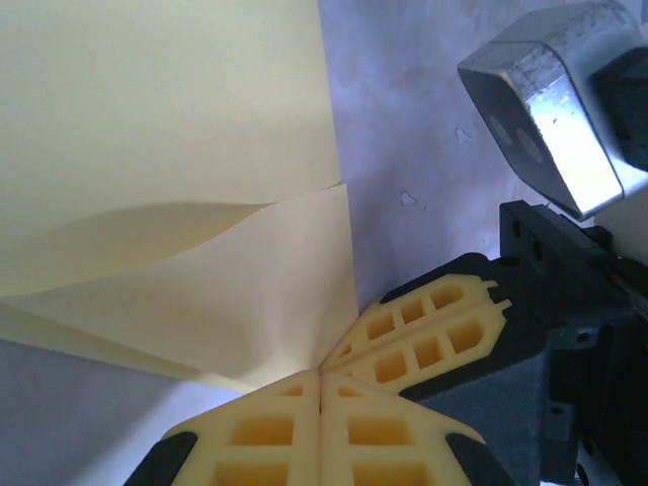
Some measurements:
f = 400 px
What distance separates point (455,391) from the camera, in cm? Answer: Somewhere near 9.5 centimeters.
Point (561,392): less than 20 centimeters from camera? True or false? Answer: True
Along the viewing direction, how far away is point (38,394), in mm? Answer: Approximately 78 millimeters.
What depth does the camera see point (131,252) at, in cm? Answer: Looks like 8.7 centimeters.
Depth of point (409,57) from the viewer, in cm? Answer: Somewhere near 15.1 centimeters.
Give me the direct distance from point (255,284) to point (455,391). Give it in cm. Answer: They're about 5.8 centimeters apart.
